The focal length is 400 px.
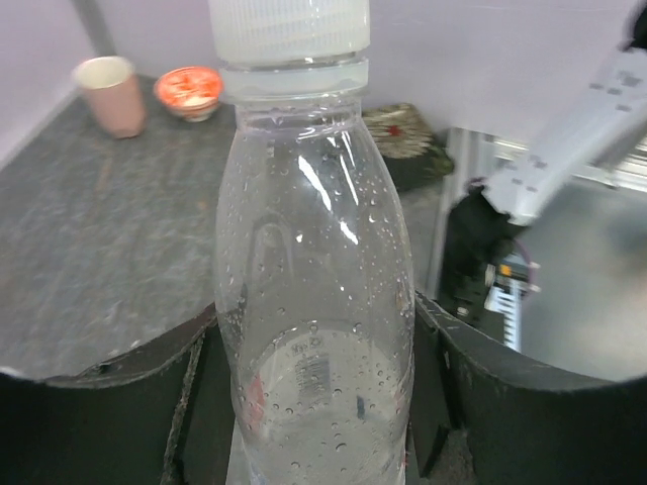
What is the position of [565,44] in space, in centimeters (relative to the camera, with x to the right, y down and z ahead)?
(36.4, -30.7, 60.4)

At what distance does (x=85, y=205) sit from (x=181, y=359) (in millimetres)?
634

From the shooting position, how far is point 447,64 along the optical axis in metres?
0.675

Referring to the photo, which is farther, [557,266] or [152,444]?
[557,266]

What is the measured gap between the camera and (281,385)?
0.091m

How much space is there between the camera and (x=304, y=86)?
0.243 ft

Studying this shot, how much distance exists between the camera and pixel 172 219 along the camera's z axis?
604mm

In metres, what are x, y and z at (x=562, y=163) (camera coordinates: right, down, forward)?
(0.245, -0.085, 0.412)

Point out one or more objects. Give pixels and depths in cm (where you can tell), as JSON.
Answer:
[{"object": "clear bottle", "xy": [318, 303]}, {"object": "white cap", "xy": [289, 30], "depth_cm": 6.8}]

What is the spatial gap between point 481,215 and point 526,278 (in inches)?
7.07

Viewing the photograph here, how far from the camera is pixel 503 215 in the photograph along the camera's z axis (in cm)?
45.5

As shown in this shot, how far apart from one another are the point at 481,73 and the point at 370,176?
69.2 cm

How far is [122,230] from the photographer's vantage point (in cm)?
58.7

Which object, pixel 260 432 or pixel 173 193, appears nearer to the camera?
pixel 260 432

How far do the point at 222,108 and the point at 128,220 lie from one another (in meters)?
0.290

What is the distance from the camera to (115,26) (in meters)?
0.771

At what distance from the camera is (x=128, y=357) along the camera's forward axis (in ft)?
0.274

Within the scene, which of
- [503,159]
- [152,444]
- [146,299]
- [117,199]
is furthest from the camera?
[503,159]
